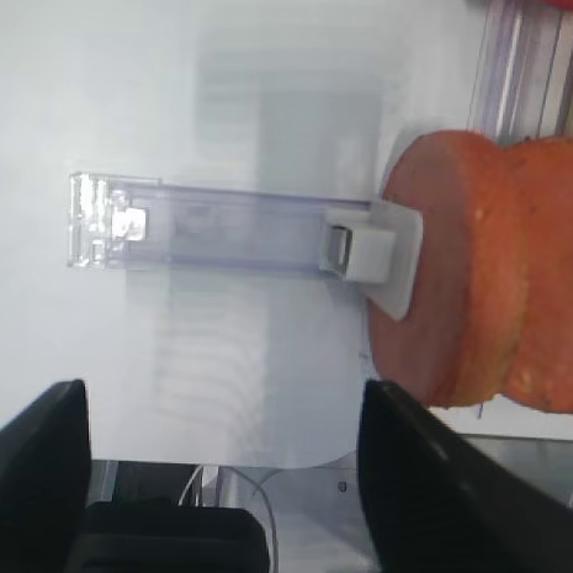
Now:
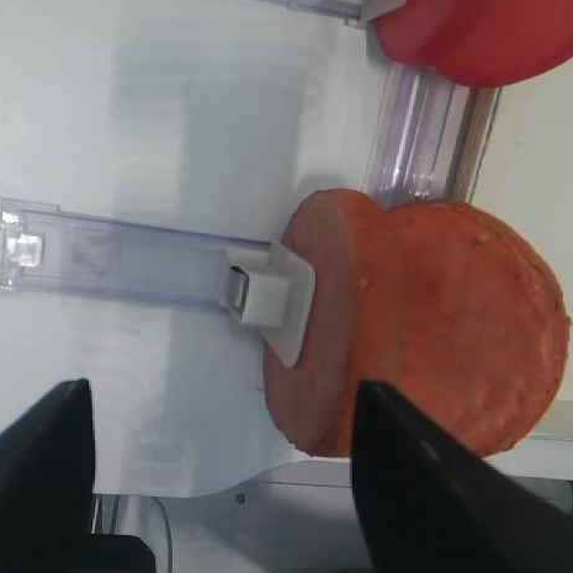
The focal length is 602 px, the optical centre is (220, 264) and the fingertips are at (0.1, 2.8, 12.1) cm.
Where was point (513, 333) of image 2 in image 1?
out of view
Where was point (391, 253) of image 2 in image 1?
[507, 183]
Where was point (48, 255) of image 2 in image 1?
[153, 228]
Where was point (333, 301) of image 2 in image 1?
[445, 241]
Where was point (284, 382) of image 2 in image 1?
[393, 337]
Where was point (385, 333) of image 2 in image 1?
[505, 266]
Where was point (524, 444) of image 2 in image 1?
out of view
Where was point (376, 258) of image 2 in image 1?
[491, 188]
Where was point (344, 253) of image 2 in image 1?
[455, 188]
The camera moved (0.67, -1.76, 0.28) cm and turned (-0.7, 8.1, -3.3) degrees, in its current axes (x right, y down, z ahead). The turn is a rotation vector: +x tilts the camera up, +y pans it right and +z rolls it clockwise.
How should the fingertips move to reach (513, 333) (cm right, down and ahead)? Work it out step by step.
In image 1: out of view, so can't triangulate
Estimated depth ≈ 20.7 cm
Right of the camera = (x - centre x) · depth / focal length = (513 - 220) · 20.7 / 602 = 10.1 cm
Down from the camera = (y - centre y) · depth / focal length = (333 - 264) · 20.7 / 602 = 2.4 cm
Offset = (right, down, depth) - fingertips = (10.1, 2.4, 20.7) - (0.1, 2.8, 12.1) = (10.0, -0.4, 8.6) cm
Would closing now pinch that exact spot? no
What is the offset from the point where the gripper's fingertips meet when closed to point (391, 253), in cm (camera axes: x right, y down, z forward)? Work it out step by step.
In image 1: (507, 183)
Lens distortion: small
Corrected for the turn = (507, 183) rotated by (0.7, -8.1, 3.3) degrees = (413, 194)
Parallax in y = 194 - 253 = -59 px
Pixels from centre = 194 - 264 = -70 px
Depth = (focal length · move down - pixels from centre · move ahead) / parallax = (602 · (-1.76) - (-70) · 0.28) / (-59) = (-1059.52 - (-19.6)) / (-59) = -1039.92 / (-59) = 17.6 cm
Right of the camera = (x - centre x) · depth / focal length = (391 - 220) · 17.6 / 602 = 5.0 cm
Down from the camera = (y - centre y) · depth / focal length = (253 - 264) · 17.6 / 602 = -0.3 cm
Offset = (right, down, depth) - fingertips = (5.0, -0.3, 17.6) - (0.1, 2.8, 12.1) = (4.9, -3.1, 5.5) cm
Would closing now pinch that exact spot? no
